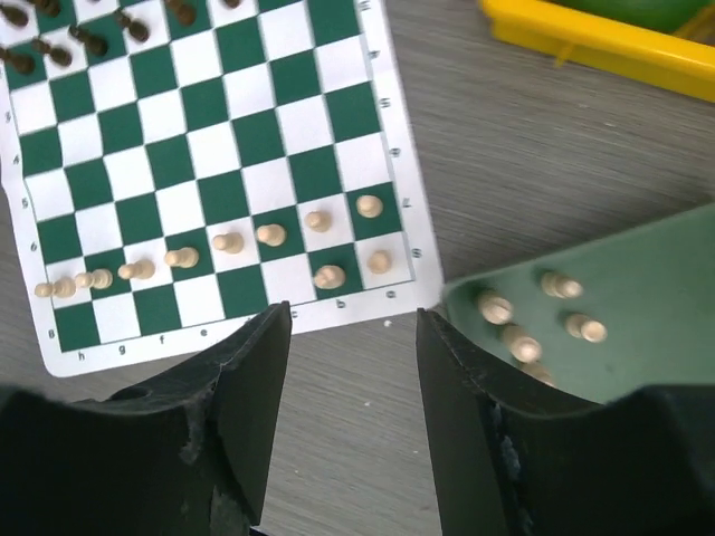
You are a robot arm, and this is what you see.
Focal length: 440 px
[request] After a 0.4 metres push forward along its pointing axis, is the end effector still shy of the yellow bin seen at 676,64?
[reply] no
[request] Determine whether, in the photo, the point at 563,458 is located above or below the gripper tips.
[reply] below
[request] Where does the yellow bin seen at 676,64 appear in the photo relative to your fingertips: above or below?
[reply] above
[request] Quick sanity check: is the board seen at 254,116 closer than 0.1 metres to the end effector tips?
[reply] no
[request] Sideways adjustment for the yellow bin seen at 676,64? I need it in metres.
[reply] right by 0.185
